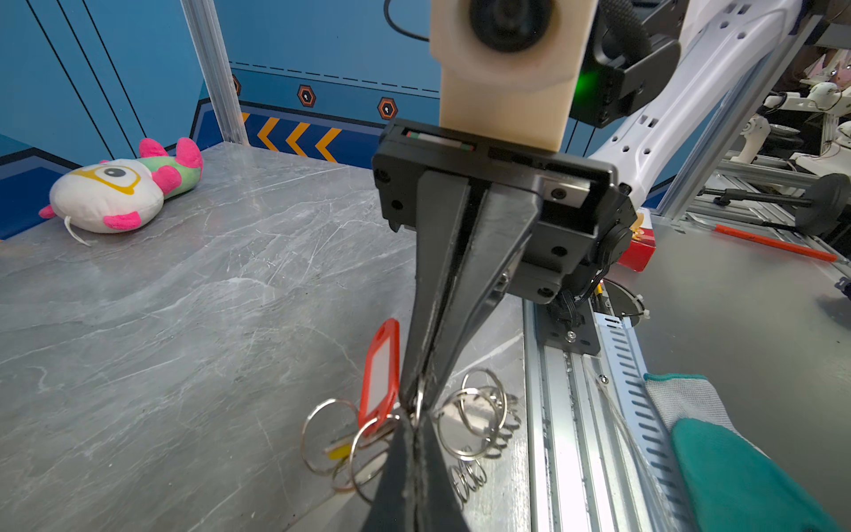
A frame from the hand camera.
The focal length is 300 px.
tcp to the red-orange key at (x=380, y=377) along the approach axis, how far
0.7 inches forward.
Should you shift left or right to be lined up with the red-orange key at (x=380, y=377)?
Should be left.
